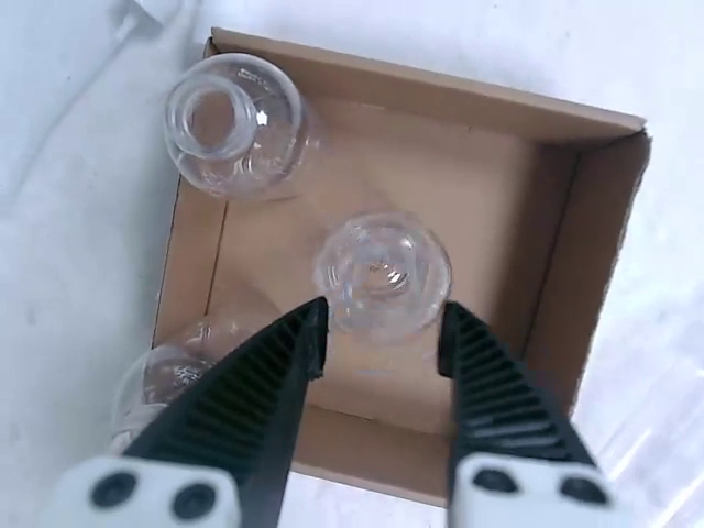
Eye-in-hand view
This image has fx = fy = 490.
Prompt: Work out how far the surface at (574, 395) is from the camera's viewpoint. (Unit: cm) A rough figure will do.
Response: Somewhere near 19 cm.

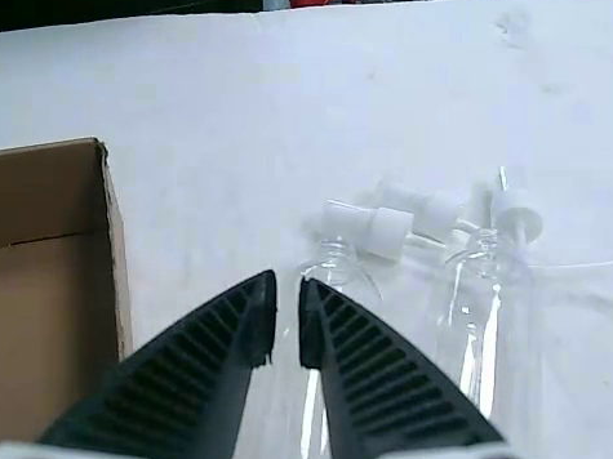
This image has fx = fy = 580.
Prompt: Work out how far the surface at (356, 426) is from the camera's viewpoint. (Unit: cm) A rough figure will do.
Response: Somewhere near 9 cm.

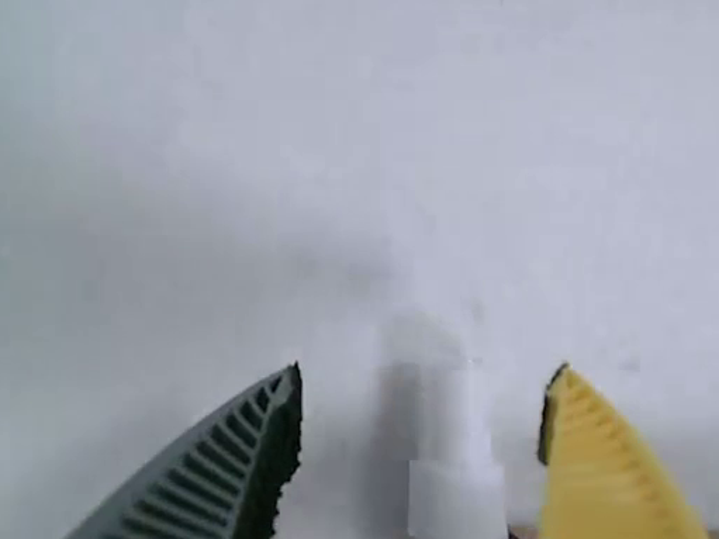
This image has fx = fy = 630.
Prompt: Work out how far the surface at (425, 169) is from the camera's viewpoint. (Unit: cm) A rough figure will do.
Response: Somewhere near 19 cm.

